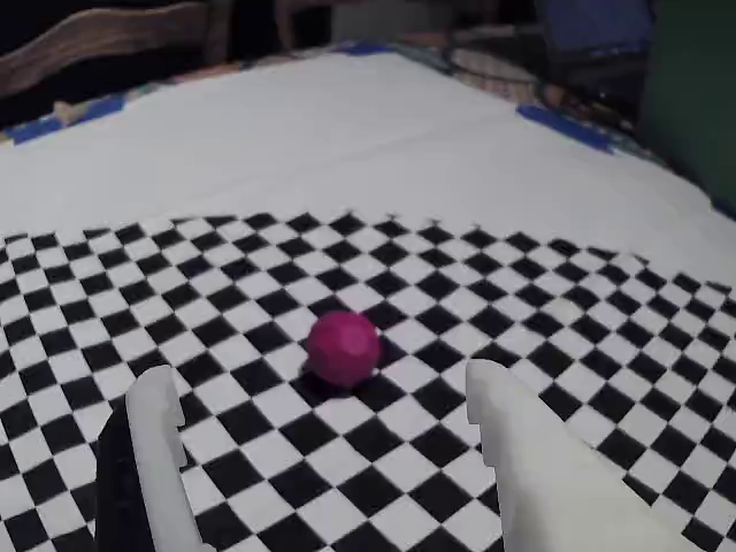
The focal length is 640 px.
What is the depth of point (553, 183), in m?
0.483
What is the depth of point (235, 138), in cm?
49.8
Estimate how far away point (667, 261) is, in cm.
40.4
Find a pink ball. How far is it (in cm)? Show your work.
Position in the image: (343, 345)
Endpoints: (327, 382), (358, 315)
Apparent size = √((358 − 327)² + (382 − 315)²) = 74 px
Physical size ≈ 3.3 cm
Depth = focal length × physical size / apparent size = 640 × 3.3 / 74 = 28.5 cm
